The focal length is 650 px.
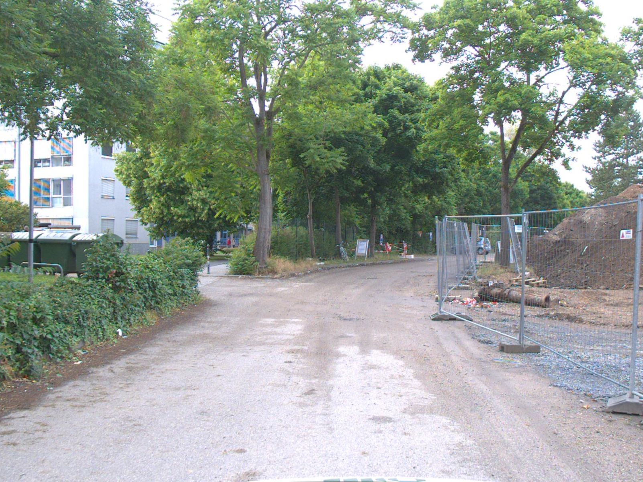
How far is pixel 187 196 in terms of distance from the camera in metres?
38.2

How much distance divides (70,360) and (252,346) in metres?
2.46

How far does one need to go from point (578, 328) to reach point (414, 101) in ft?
81.6

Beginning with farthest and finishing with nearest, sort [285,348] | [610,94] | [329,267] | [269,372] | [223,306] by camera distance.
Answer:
[329,267] → [610,94] → [223,306] → [285,348] → [269,372]

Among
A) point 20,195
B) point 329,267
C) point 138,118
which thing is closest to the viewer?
point 138,118

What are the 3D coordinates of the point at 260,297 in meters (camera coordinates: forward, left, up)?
(16.17, 1.51, -1.34)

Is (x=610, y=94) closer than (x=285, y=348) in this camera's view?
No

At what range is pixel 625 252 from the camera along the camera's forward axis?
67.7 ft

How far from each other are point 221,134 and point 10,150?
38550mm

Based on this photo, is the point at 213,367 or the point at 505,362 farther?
the point at 505,362

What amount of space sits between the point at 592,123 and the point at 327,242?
1637 cm

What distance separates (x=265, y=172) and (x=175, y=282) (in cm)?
1104

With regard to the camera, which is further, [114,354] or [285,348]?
[285,348]

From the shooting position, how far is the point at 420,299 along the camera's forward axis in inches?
641

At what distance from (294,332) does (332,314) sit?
2.33 meters

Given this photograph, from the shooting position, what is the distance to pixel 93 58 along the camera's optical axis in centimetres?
897

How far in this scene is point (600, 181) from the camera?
7818 centimetres

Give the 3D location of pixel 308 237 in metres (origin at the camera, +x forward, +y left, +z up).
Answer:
(32.09, 0.64, 0.14)

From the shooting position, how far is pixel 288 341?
9.74 meters

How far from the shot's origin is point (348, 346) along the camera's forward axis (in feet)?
30.9

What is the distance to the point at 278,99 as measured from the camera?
22.1 metres

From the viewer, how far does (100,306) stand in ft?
30.7

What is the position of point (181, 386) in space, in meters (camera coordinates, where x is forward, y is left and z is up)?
(6.76, 1.45, -1.43)
